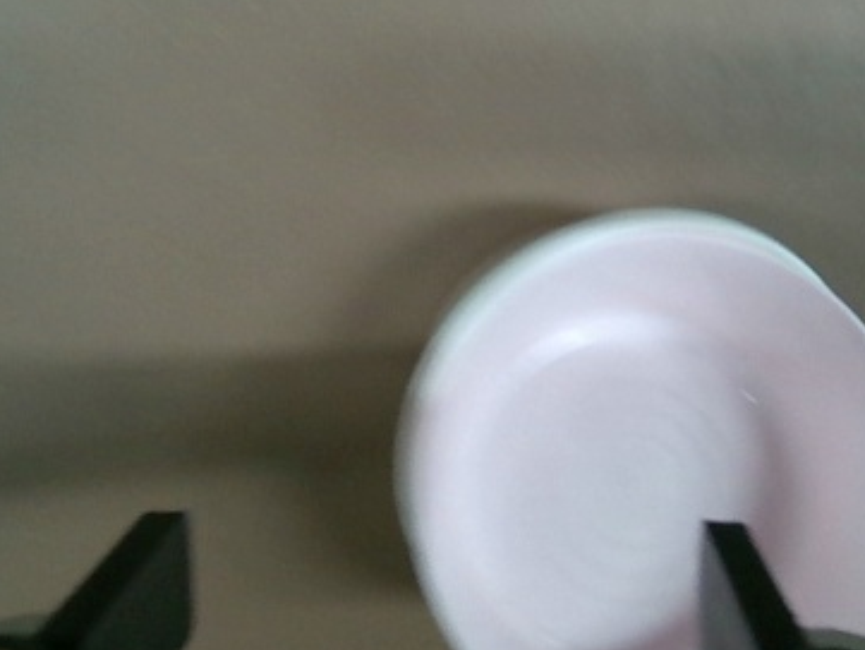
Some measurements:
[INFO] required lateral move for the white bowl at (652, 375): right
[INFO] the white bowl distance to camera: 24.1 centimeters
